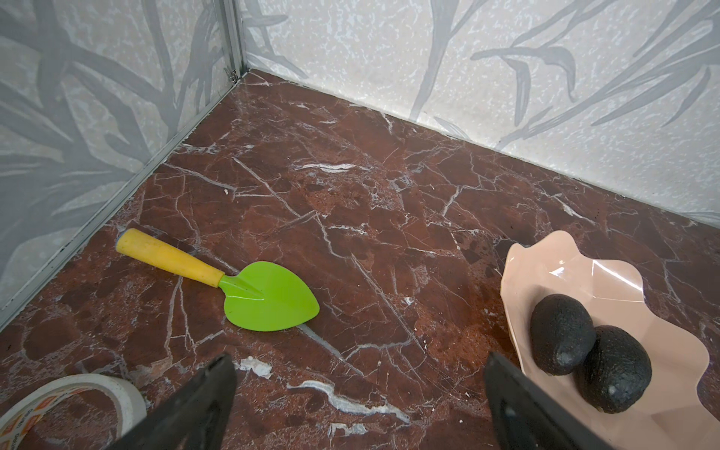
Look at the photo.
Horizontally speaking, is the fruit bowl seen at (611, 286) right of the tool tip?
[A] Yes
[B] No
[A]
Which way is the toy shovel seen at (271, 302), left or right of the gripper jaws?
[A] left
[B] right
[A]
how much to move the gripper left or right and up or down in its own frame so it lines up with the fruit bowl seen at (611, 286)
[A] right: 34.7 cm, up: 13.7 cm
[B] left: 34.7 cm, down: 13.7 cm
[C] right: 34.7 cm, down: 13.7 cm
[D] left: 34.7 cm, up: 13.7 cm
[C]
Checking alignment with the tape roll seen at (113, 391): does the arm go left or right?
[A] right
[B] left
[B]
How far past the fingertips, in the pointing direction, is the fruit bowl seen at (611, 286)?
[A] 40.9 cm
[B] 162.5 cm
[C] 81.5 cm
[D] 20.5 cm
[D]
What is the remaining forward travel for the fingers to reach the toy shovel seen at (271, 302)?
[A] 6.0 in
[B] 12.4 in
[A]
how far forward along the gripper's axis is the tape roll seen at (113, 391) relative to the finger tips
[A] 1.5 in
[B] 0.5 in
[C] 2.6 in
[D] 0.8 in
[C]
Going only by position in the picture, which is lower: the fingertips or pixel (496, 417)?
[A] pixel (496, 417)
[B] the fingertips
[A]
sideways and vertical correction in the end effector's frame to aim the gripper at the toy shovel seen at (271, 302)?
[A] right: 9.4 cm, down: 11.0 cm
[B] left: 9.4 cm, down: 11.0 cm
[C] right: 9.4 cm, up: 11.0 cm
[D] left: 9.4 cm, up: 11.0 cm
[B]
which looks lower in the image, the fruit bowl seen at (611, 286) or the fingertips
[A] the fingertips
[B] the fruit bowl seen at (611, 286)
[A]
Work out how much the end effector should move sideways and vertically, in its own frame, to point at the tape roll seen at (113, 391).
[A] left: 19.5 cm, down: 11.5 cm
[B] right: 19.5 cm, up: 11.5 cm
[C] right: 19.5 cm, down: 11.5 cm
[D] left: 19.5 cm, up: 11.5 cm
[A]
